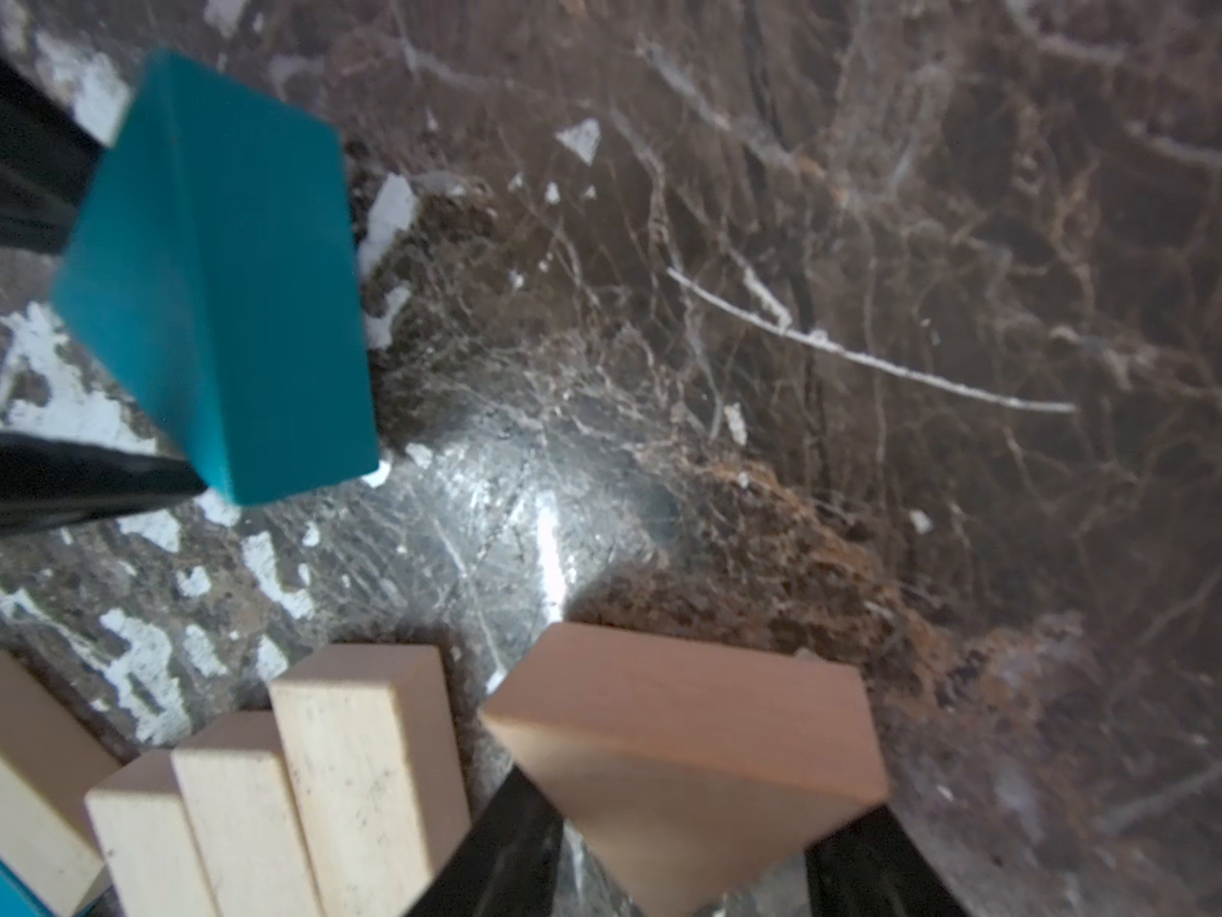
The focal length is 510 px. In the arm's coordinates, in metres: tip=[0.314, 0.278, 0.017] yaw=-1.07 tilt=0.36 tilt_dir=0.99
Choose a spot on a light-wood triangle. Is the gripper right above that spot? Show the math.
Light-wood triangle: at (689, 746)
Spot straight below the gripper: (681, 753)
Gap right in the image ≈ 0.004 m
Gap up in the image ≈ 0.018 m
Image right, in the arm's axes = (cos(yaw), sin(yaw)) = (cos(-1.07), sin(-1.07)) = (0.480, -0.877)
Image up, in the arm's axes = (-sin(yaw), cos(yaw)) = (0.877, 0.480)
Move = gap right * image right + gap up * image up = 0.004 * (0.480, -0.877) + 0.018 * (0.877, 0.480) = (0.018, 0.005) m
Goal = tip + move = (0.314, 0.278) + (0.018, 0.005) = (0.332, 0.283) m
Distance to move = sqrt(0.018^2 + 0.005^2) = 0.019 m
Lined up (within 0.02 m)? 0.019 < 0.02, so yes
